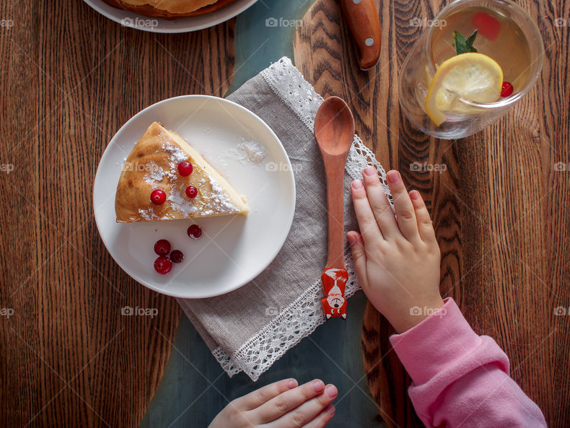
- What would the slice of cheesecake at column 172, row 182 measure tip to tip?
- Around 0.096 m
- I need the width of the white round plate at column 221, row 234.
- Around 0.161 m
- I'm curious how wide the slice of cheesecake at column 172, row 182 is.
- Around 0.064 m
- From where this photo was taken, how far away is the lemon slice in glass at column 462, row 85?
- Around 0.395 m
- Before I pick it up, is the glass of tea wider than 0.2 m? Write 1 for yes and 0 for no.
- 0
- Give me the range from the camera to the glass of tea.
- Around 0.392 m
